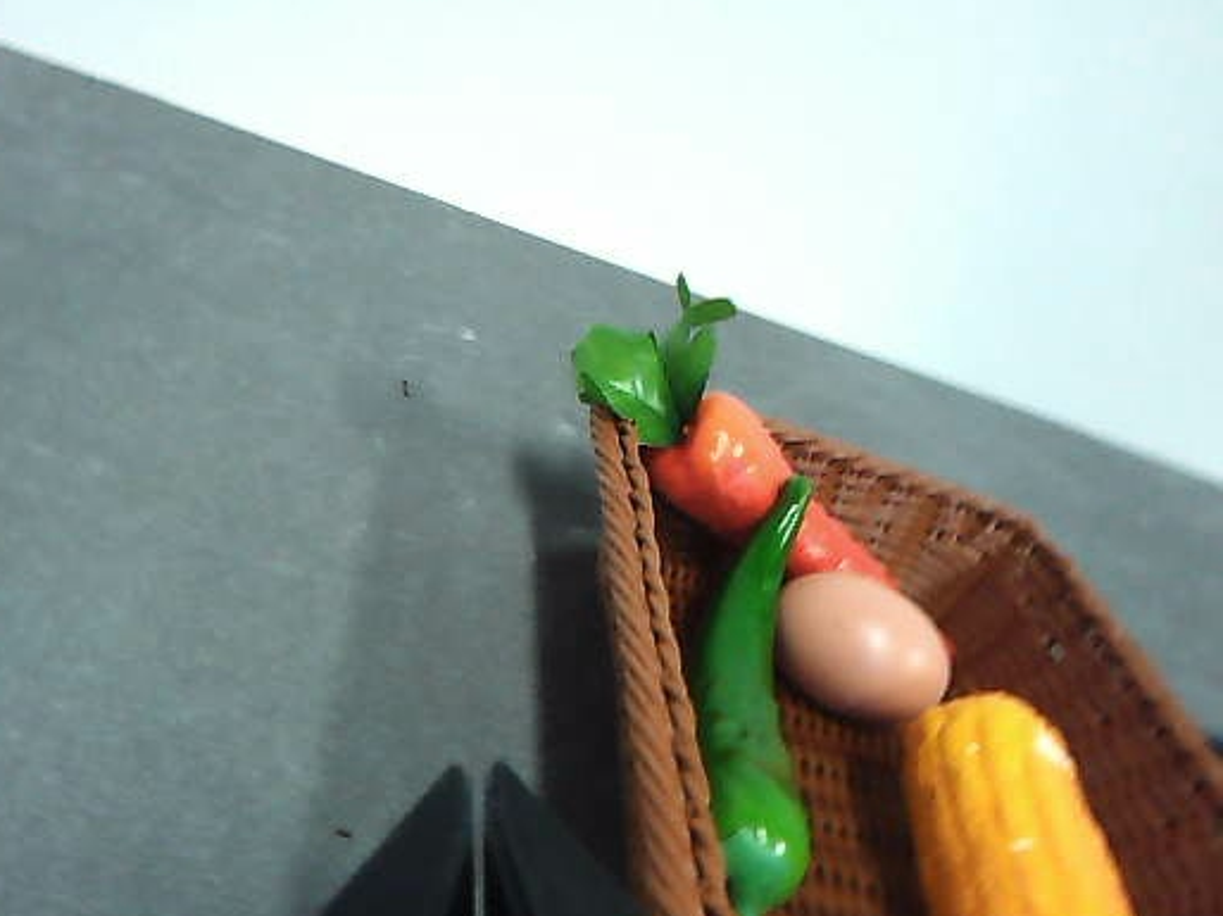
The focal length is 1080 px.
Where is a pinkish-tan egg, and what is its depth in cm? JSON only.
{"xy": [860, 648], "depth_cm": 34.4}
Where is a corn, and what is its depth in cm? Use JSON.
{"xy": [1040, 902], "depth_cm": 25.5}
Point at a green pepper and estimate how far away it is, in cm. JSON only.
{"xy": [745, 722], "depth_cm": 29.7}
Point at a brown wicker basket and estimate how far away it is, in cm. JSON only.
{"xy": [1036, 581], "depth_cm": 41.4}
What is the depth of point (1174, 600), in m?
0.603
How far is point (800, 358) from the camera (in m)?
0.714
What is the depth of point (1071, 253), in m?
0.735
